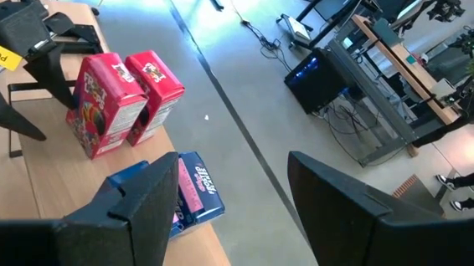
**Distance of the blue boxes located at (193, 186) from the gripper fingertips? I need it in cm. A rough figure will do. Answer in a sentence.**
The blue boxes located at (193, 186) lies roughly 17 cm from the fingertips.

